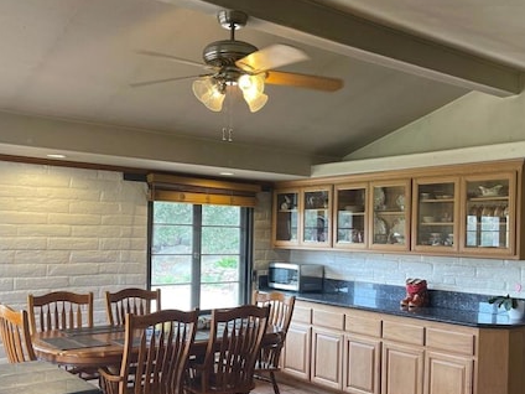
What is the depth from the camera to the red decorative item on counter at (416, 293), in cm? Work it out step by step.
Edges: (414, 278), (414, 307)
Real span across the view ≈ 24.6 cm
Span in the image = 307 − 278 = 29 px
Focal length ≈ 590 px
Depth = focal length × real span ÷ span in the image = 590 × 24.6 ÷ 29 = 500.5 cm
